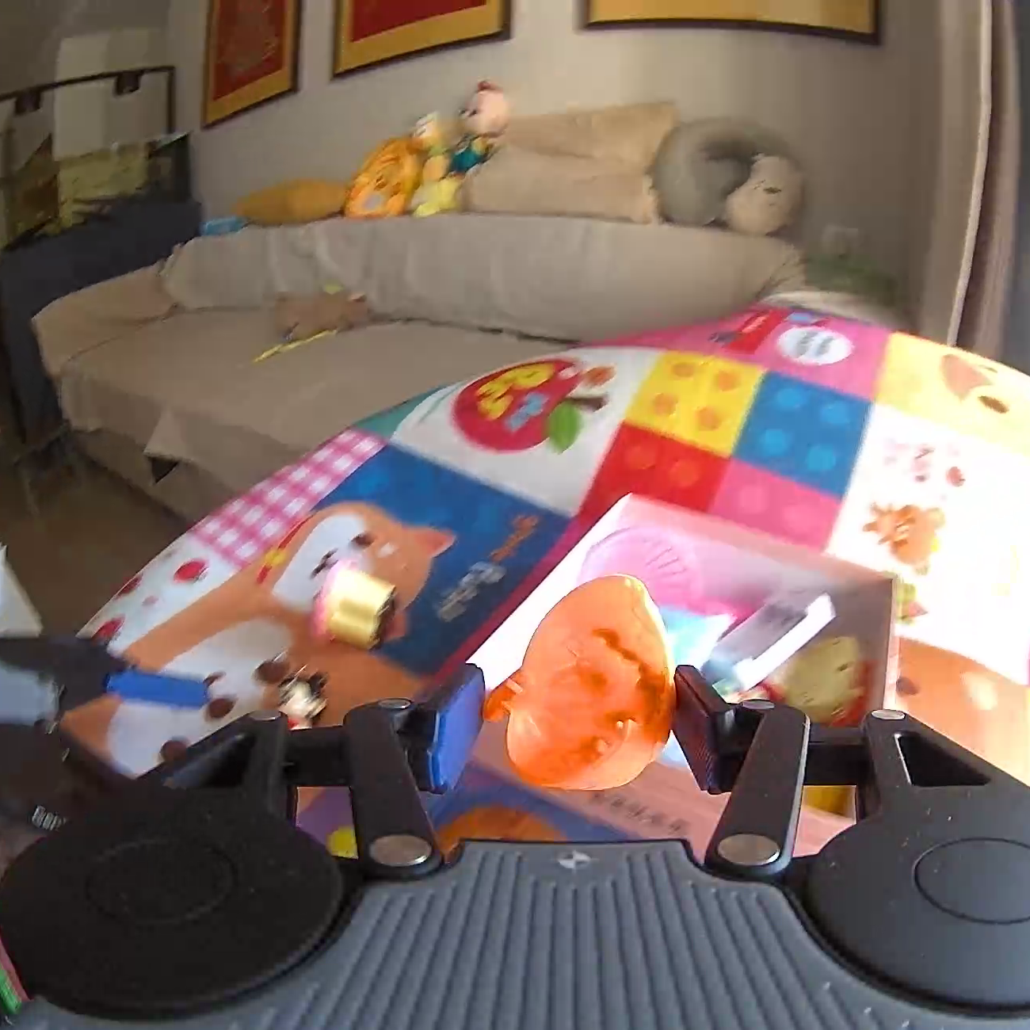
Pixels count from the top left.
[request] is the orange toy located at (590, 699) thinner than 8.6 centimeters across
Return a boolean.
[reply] true
